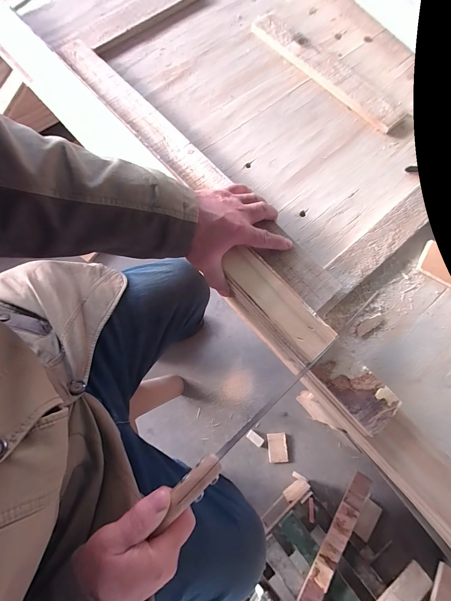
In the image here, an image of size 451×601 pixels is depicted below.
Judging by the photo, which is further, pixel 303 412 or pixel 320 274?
pixel 303 412

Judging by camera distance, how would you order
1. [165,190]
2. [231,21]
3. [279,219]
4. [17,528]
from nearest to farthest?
1. [17,528]
2. [165,190]
3. [279,219]
4. [231,21]

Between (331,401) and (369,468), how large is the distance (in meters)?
0.740

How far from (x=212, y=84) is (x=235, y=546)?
0.797 metres

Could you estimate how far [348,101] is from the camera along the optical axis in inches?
20.84

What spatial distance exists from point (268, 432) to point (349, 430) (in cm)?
60.6

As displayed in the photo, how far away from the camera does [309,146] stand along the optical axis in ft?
1.639

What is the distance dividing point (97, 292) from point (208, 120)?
0.366 metres

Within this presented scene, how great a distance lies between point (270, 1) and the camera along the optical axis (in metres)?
0.630

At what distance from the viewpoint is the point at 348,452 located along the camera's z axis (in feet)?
2.990

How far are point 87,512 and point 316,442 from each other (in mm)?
791

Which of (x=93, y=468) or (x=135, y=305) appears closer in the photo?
(x=93, y=468)

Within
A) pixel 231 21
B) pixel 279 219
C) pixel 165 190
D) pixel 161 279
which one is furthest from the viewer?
pixel 231 21

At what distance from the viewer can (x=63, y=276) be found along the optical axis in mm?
454

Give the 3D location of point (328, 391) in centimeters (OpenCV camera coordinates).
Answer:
(12.8, 11.3, 34.6)

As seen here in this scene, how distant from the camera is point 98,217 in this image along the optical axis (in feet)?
0.961

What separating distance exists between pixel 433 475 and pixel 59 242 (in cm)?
51.8

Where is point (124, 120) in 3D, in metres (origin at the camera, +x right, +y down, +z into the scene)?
(-0.165, -0.293, 0.453)

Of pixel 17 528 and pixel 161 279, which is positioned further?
pixel 161 279

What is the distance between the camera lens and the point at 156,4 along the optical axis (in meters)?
0.594

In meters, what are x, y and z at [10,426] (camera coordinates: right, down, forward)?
(-0.166, 0.097, 0.215)

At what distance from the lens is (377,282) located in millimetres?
421

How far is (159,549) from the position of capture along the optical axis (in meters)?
0.254
